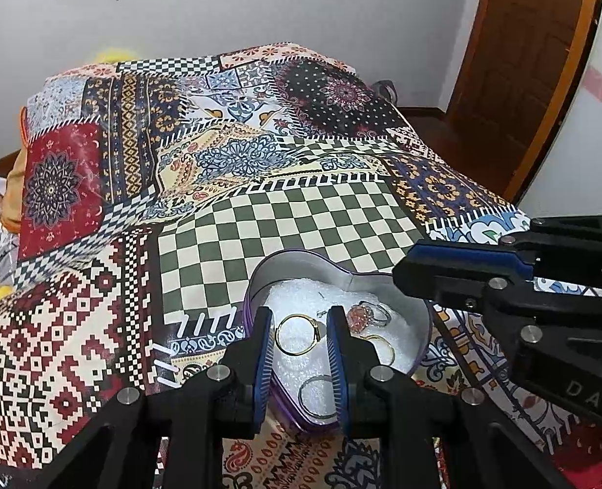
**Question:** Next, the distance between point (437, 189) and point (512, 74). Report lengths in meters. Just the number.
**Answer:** 1.755

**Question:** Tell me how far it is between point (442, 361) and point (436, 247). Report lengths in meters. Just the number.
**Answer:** 0.086

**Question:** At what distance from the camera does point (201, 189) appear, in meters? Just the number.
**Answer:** 0.277

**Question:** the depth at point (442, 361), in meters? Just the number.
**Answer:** 0.163

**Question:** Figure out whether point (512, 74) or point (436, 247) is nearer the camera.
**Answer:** point (436, 247)

